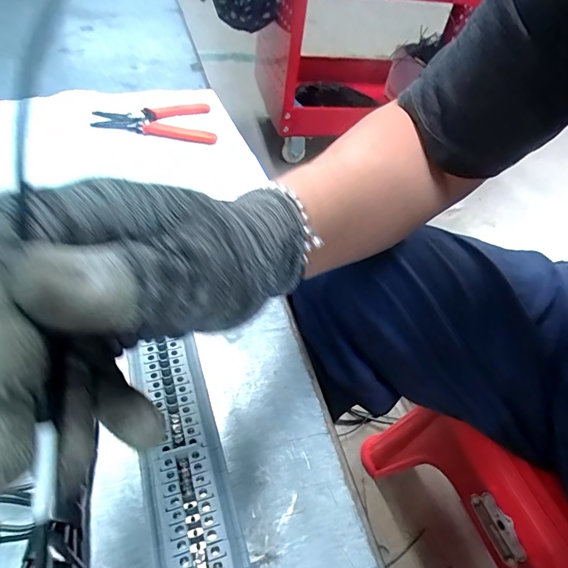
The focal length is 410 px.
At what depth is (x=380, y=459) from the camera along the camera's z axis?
652mm

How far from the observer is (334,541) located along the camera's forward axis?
0.225m

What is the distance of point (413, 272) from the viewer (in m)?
0.334

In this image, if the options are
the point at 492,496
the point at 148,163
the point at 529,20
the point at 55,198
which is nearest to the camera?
the point at 55,198

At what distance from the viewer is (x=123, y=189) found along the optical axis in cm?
13.0

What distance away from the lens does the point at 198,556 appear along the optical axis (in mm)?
175

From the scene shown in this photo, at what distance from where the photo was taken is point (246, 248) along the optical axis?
5.66 inches

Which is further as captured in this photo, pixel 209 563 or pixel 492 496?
pixel 492 496

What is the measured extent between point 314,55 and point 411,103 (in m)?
1.737

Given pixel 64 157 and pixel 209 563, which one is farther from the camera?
pixel 64 157

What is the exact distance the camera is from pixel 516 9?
8.40 inches

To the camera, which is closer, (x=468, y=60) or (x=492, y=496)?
(x=468, y=60)

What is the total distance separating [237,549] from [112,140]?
0.499 metres

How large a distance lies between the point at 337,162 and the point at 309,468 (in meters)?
0.188

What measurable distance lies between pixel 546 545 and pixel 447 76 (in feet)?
1.362

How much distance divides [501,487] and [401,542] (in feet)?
0.920

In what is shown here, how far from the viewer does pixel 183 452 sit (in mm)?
202

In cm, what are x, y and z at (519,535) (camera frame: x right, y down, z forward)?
(23.2, 24.7, 39.7)

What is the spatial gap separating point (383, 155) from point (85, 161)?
0.445 metres

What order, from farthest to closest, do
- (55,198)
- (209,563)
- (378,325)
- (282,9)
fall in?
(282,9)
(378,325)
(209,563)
(55,198)

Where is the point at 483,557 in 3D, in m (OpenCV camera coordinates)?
(0.302, 0.414, 0.609)

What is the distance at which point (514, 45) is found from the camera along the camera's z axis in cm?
21.7

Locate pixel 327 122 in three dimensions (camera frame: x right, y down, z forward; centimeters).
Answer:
(14.2, -52.4, 133.1)
